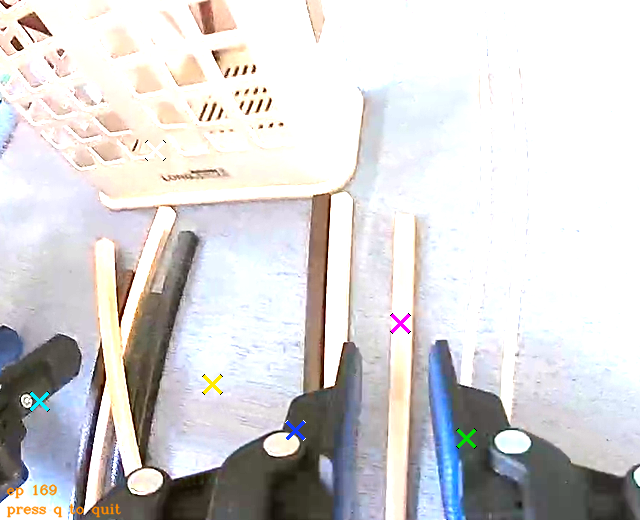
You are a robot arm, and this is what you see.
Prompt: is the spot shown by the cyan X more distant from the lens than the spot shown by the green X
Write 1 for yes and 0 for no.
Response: 1

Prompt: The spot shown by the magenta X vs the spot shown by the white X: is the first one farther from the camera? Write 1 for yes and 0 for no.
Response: 0

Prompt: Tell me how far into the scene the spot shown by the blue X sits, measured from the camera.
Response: I'd estimate 9.2 cm.

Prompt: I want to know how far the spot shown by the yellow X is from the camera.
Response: The camera is 16.4 cm from the spot shown by the yellow X.

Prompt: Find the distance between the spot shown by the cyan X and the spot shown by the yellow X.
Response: Around 7.2 cm.

